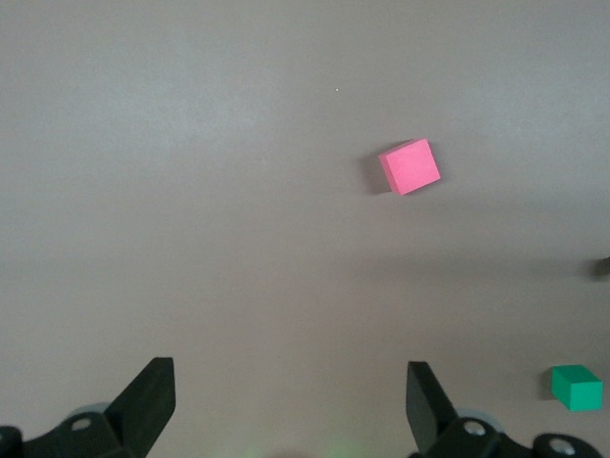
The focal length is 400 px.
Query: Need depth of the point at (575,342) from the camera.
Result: Approx. 25.1in.
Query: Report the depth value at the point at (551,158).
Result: Approx. 23.0in.
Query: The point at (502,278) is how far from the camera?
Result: Approx. 24.5in.
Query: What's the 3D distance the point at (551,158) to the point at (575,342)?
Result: Approx. 12.2in.
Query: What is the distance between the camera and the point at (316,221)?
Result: Approx. 24.1in.
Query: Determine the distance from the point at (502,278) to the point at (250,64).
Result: Approx. 19.9in.
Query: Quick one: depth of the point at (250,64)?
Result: Approx. 22.5in.
